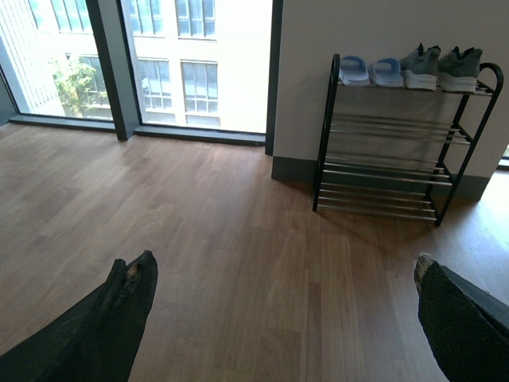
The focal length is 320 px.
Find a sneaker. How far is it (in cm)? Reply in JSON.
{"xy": [419, 71], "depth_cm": 96.2}
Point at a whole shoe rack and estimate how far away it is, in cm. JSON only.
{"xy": [410, 194], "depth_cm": 130.2}
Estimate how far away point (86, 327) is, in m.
0.065
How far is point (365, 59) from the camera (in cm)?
106.4
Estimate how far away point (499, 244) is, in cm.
107.2
